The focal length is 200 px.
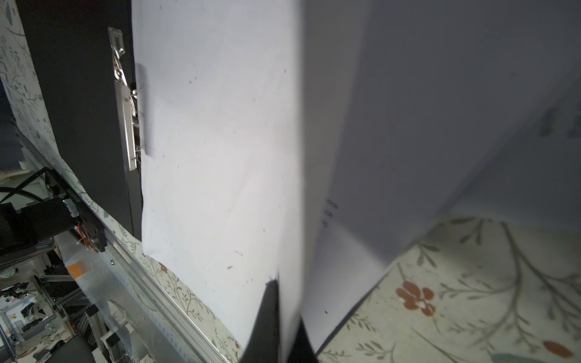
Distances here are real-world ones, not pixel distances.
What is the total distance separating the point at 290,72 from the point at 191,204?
0.12 meters

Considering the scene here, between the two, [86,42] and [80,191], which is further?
[80,191]

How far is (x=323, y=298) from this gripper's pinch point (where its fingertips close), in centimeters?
5.3

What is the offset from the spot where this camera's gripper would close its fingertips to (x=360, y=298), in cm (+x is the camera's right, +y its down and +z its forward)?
(4.8, 1.7, 2.6)

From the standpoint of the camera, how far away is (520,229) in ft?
0.26

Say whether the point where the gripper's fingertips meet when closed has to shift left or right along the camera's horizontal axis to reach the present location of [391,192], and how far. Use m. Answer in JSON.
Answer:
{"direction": "right", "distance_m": 0.051}

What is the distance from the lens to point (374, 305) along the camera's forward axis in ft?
0.40

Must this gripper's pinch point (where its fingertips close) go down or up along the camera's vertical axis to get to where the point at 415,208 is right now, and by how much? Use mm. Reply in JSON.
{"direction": "up", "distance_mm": 38}

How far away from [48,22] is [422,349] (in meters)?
0.42

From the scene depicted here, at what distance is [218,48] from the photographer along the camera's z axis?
0.10 meters

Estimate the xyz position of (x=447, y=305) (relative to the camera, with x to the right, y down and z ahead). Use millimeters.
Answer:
(83, 60, 101)

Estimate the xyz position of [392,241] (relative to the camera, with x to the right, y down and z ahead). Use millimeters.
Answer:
(54, 29, 99)

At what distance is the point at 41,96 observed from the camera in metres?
0.32

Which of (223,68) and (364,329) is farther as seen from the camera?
(364,329)

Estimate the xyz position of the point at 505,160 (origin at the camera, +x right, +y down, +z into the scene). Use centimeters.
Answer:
(8.2, -0.6, 7.4)

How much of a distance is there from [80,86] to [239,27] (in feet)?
0.79

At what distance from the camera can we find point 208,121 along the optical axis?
11.9 centimetres

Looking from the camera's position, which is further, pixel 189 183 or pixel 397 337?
pixel 189 183

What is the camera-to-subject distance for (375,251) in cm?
10.4

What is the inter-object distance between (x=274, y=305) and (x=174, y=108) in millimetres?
126

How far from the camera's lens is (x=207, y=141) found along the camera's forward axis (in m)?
0.13

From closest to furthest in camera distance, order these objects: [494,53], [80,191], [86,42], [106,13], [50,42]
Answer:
[494,53] < [106,13] < [86,42] < [50,42] < [80,191]

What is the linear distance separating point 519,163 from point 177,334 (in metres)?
0.43

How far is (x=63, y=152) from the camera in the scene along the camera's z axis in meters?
0.34

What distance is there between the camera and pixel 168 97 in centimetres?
13.5

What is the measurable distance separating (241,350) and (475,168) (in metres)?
0.27

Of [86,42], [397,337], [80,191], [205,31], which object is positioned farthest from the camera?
[80,191]
